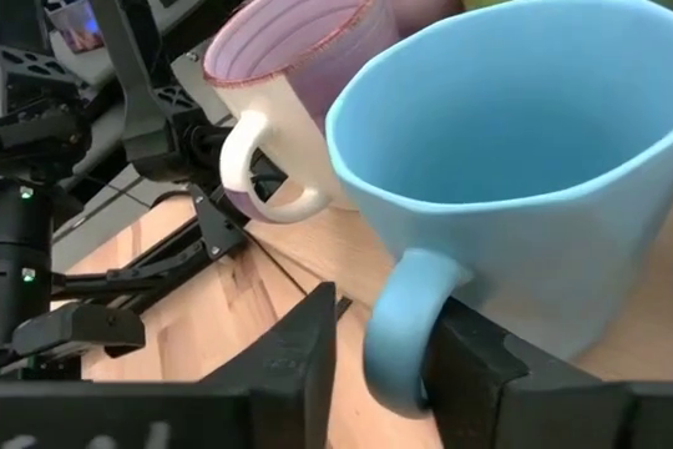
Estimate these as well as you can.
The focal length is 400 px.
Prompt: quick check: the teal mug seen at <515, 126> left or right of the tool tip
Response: right

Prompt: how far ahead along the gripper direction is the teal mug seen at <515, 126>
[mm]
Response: about 36 millimetres

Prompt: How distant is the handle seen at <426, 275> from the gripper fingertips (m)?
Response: about 0.026 metres

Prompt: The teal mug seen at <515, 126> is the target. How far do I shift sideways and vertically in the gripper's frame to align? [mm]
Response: 46 millimetres right, then 41 millimetres up

